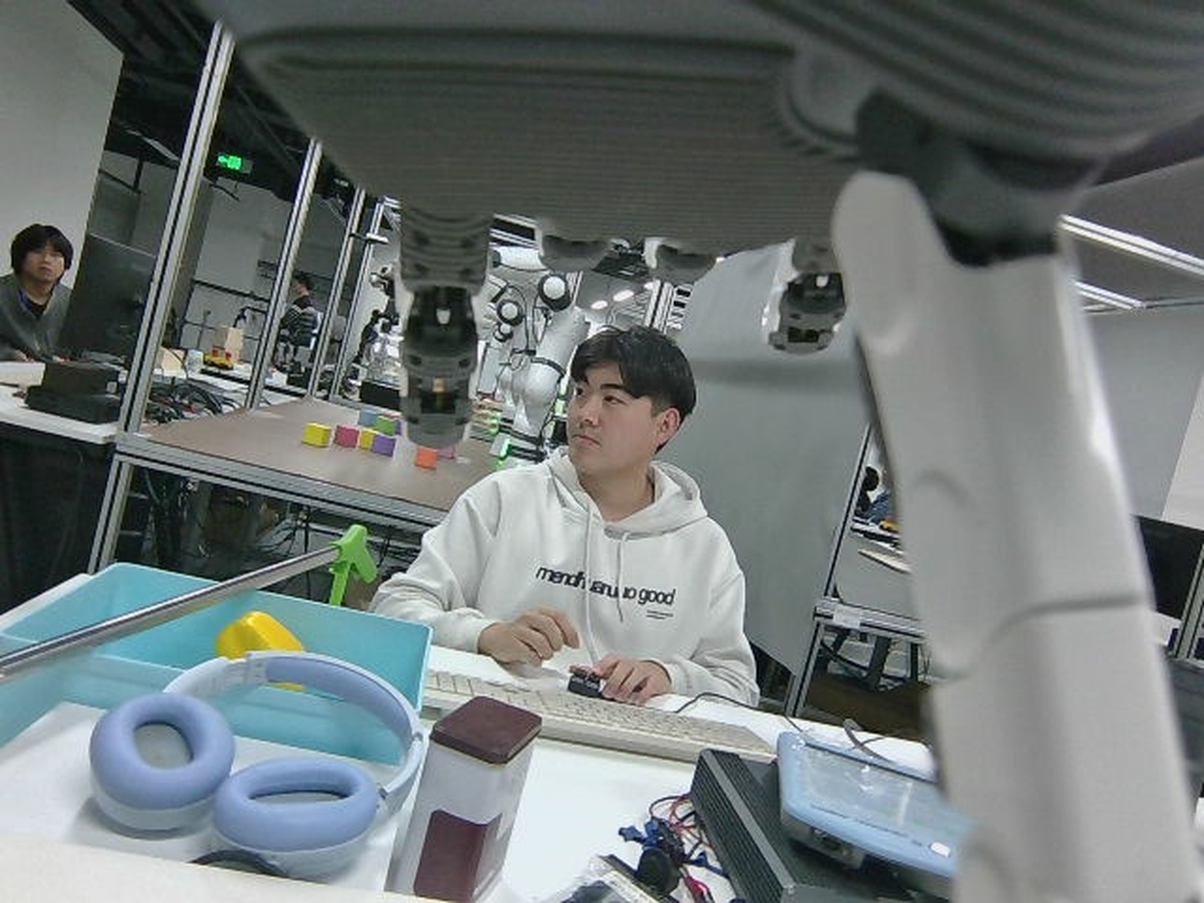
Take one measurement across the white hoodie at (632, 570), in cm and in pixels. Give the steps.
True size ~ 54.9 cm
Opposite edges: (432, 529), (743, 593)
Size in pixels = sqrt((743 - 432)**2 + (593 - 529)**2) = 318 px
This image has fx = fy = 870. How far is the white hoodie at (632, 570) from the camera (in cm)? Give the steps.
Distance from the camera = focal length * true size / size in pixels = 870 * 54.9 / 318 = 150.2 cm
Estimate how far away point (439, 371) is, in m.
0.18
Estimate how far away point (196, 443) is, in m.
2.23
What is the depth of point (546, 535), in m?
1.45
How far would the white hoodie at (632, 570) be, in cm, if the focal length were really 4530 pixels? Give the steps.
Distance from the camera = focal length * true size / size in pixels = 4530 * 54.9 / 318 = 782.1 cm
